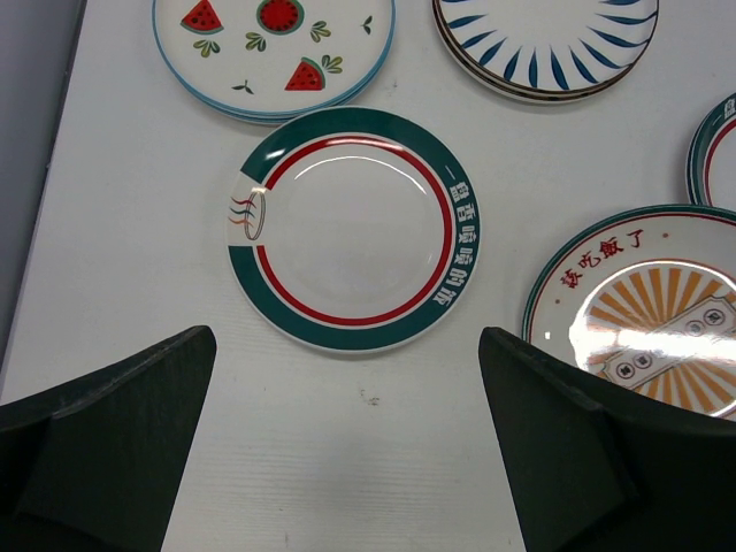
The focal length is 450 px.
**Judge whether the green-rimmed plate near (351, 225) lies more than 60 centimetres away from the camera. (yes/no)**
No

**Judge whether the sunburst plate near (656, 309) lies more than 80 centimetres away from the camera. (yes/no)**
No

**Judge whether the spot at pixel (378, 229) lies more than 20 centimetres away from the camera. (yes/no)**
Yes

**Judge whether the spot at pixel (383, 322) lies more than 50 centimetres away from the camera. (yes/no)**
No

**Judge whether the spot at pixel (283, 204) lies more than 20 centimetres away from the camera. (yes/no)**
Yes

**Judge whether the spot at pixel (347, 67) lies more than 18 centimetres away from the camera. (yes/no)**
Yes

